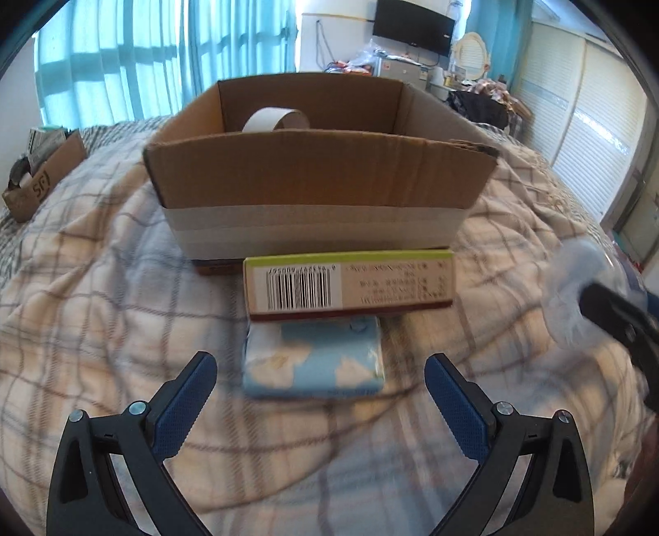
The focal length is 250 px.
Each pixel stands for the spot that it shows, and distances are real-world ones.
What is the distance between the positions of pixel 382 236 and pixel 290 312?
0.09 m

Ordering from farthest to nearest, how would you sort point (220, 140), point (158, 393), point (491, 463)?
point (220, 140) → point (158, 393) → point (491, 463)

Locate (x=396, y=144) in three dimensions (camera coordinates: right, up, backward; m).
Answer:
(0.039, 0.069, -0.109)

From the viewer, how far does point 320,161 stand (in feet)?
0.38

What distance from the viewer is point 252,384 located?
11.9 cm

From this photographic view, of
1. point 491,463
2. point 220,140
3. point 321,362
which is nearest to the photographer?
point 491,463

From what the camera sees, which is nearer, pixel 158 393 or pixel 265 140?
pixel 158 393

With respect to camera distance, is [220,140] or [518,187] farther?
[518,187]

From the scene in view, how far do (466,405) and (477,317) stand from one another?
0.10 meters

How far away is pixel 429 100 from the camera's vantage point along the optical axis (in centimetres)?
18.3

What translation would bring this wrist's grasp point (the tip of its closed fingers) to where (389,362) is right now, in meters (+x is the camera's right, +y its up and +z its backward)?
(0.042, -0.013, -0.014)

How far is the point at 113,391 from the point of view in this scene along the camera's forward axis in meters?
0.12

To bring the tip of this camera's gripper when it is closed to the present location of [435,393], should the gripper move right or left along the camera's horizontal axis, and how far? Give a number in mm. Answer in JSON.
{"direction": "right", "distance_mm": 50}

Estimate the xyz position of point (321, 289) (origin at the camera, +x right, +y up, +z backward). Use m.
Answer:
(0.001, -0.003, -0.113)

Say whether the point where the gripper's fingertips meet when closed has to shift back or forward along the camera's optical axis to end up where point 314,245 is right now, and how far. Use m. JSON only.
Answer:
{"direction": "forward", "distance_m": 0.031}

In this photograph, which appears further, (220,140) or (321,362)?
(321,362)

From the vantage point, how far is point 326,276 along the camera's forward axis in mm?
112

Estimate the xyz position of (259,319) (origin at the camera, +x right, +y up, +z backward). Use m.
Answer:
(-0.028, -0.017, -0.113)

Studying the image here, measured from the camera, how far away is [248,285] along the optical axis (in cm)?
11.0

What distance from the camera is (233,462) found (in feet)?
0.36

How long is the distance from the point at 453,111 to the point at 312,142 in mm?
148

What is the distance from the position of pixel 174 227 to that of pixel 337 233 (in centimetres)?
10.3

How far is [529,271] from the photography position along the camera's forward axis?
161 mm

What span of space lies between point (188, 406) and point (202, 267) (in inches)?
4.83

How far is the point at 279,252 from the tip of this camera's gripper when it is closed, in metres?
0.07

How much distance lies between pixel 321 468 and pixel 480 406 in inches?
3.68

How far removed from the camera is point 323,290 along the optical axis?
113 mm
